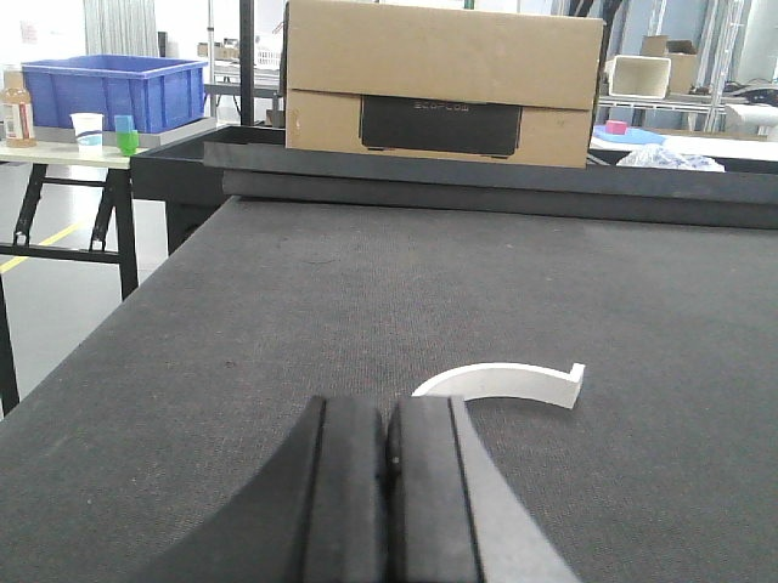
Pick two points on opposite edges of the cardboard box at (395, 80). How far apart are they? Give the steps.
Physical size ≈ 44.7 cm
Opposite edges: (287, 73), (594, 94)
Apparent size = √((594 - 287)² + (94 - 73)²) = 308 px
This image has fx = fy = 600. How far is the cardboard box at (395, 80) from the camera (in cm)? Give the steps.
Distance = focal length × physical size / apparent size = 600 × 44.7 / 308 = 87.1 cm
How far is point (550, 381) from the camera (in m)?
0.409
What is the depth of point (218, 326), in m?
0.506
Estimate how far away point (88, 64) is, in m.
1.604
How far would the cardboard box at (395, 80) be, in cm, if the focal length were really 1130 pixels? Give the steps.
Distance = focal length × physical size / apparent size = 1130 × 44.7 / 308 = 164.0 cm
